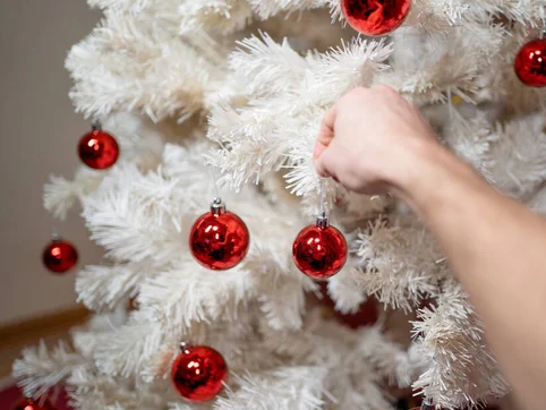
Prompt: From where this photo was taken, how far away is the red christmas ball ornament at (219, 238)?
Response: The distance from the camera to the red christmas ball ornament at (219, 238) is 80 cm.

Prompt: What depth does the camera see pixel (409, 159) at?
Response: Pixel (409, 159) has a depth from the camera of 63 cm.

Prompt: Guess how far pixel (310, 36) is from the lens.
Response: From the viewpoint of this photo, pixel (310, 36) is 92 cm away.

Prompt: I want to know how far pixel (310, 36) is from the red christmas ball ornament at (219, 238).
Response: The Euclidean distance from pixel (310, 36) to the red christmas ball ornament at (219, 238) measures 27 cm.

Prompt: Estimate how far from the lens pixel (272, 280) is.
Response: Along the camera's viewing axis, pixel (272, 280) is 90 cm out.

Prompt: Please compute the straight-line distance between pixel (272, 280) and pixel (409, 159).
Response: Measured point to point, pixel (272, 280) and pixel (409, 159) are 32 cm apart.

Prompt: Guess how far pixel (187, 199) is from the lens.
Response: Pixel (187, 199) sits 90 cm from the camera.

